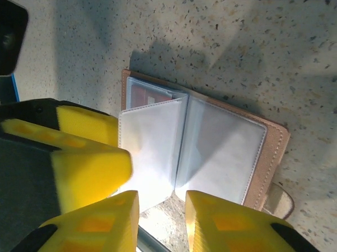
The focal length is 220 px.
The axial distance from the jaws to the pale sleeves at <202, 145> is 2.8 in.
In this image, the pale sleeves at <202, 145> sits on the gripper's right.
